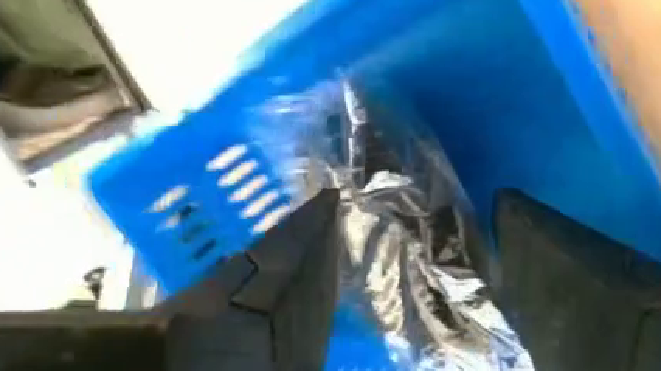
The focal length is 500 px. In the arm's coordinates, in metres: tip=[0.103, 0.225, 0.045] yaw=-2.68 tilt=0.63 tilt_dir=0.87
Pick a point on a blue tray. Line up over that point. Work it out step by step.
Blue tray: at (520, 41)
Spot straight below the gripper: (500, 106)
Offset right in the picture ≈ 0.003 m
Offset up in the picture ≈ 0.021 m
Picture right, in the arm's axes = (cos(yaw), sin(yaw)) = (cos(-2.68), sin(-2.68)) = (-0.895, -0.445)
Picture up, in the arm's axes = (-sin(yaw), cos(yaw)) = (0.445, -0.895)
Move = offset right × picture right + offset up × picture up = 0.003 × (-0.895, -0.445) + 0.021 × (0.445, -0.895) = (0.007, -0.020) m
Target = tip + move = (0.103, 0.225) + (0.007, -0.020) = (0.110, 0.205) m
Length of the move = √(0.007² + (-0.020)²) = 0.021 m
Lined up before the move (within 0.02 m)? 0.021 ≥ 0.02, so no
